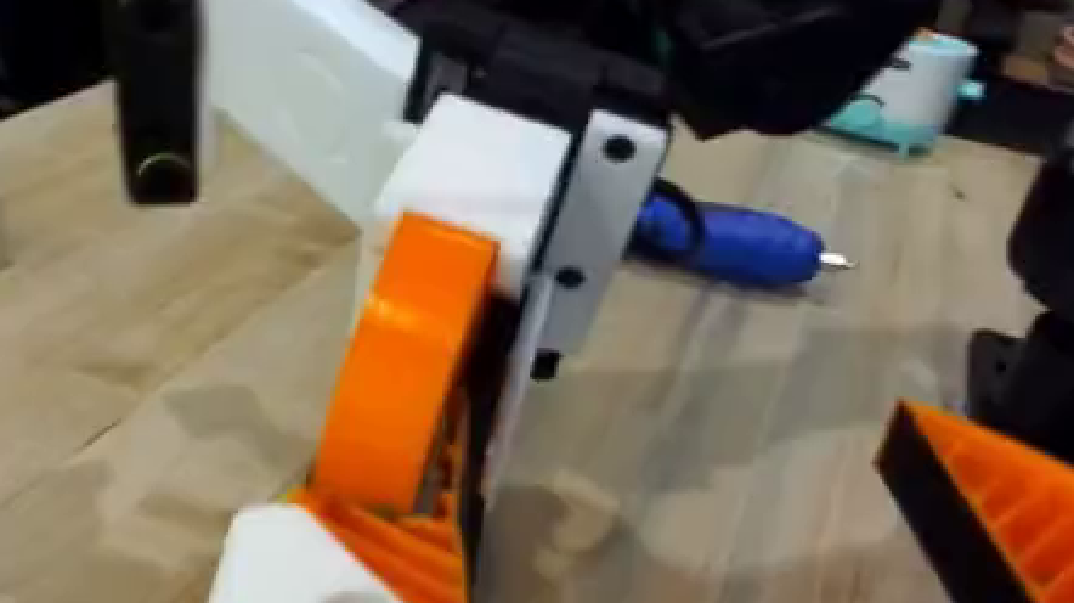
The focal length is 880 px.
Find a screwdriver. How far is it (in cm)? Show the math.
Position in the image: (759, 251)
Opposite edges: (737, 282), (751, 210)
Size in pixels = √((751 - 737)² + (282 - 210)²) = 73 px
Physical size ≈ 4.5 cm
Distance = focal length × physical size / size in pixels = 880 × 4.5 / 73 = 54.2 cm
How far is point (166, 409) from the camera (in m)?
0.43
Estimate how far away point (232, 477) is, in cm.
39.6
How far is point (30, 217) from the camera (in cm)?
56.2
